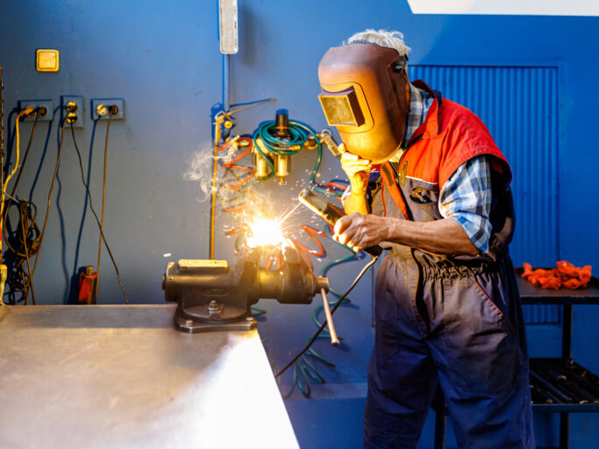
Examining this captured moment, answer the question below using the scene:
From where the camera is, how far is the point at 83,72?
2.52 metres

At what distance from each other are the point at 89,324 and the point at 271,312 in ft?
3.78

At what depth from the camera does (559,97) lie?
8.80 ft

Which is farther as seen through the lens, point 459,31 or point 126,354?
point 459,31

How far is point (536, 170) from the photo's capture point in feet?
8.83

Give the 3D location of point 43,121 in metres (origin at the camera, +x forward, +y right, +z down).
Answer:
(2.53, -1.08, -0.44)

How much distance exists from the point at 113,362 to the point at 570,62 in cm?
237

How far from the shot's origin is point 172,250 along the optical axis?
2623 mm

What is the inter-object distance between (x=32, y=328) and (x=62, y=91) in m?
1.32

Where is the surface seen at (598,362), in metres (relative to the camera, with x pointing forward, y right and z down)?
(2.79, 1.42, 0.65)

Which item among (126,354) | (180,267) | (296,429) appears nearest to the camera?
(126,354)

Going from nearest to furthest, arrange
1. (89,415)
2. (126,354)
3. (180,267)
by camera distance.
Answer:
(89,415), (126,354), (180,267)

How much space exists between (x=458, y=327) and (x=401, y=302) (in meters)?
0.21

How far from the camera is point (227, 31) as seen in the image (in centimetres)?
243

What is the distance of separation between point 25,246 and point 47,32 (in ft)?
2.97

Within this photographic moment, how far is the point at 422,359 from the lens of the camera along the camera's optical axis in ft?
6.08

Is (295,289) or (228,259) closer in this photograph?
(295,289)

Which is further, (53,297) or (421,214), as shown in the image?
(53,297)

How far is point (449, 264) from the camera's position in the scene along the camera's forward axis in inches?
68.5

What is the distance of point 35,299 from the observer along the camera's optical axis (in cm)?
260

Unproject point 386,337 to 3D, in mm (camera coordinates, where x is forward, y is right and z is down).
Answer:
(1926, 283, 367)

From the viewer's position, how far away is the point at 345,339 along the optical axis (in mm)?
2697

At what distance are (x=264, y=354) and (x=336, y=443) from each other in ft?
4.71
